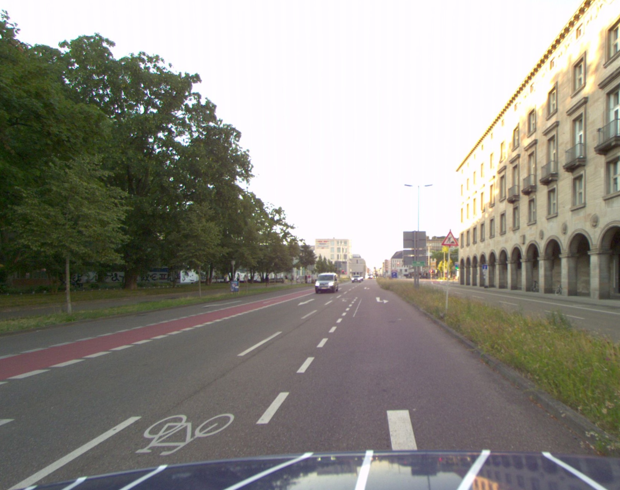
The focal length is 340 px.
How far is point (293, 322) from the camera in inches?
499

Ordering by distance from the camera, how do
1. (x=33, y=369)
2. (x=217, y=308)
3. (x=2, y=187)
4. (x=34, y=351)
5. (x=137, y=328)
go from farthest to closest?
(x=217, y=308) → (x=2, y=187) → (x=137, y=328) → (x=34, y=351) → (x=33, y=369)

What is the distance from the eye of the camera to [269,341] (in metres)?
9.25

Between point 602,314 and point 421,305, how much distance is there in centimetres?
843

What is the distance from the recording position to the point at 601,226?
63.7ft

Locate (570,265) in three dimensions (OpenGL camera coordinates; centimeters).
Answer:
(1953, -147, -2275)

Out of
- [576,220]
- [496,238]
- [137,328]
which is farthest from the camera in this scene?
[496,238]

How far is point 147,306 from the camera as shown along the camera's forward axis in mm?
21304

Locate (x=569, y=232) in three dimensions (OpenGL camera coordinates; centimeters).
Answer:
(1942, 103, -2296)

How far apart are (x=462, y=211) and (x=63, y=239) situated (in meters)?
53.1

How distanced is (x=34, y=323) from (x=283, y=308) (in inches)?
375

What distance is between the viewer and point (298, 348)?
8.04 meters

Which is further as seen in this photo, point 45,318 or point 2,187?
point 45,318

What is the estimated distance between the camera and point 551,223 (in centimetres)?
2560

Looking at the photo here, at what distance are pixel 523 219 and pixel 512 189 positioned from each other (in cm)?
373

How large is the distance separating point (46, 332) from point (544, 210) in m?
32.4

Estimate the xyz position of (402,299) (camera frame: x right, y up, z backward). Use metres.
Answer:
(5.78, -3.37, -20.26)

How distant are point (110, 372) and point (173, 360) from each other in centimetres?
108

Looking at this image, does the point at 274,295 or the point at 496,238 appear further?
the point at 496,238

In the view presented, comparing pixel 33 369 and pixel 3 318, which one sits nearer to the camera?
pixel 33 369

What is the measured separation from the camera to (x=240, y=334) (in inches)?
420

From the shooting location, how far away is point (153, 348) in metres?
9.11

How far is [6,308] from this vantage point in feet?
60.9
